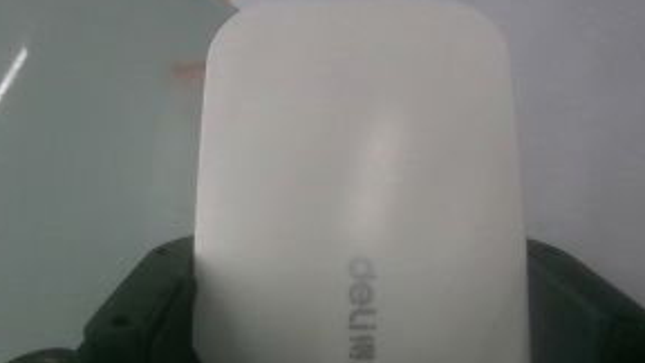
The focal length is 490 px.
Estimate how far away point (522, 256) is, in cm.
8.1
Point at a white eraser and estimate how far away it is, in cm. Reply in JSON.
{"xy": [361, 317], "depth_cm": 7.8}
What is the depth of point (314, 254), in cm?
8.0
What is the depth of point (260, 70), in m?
0.087
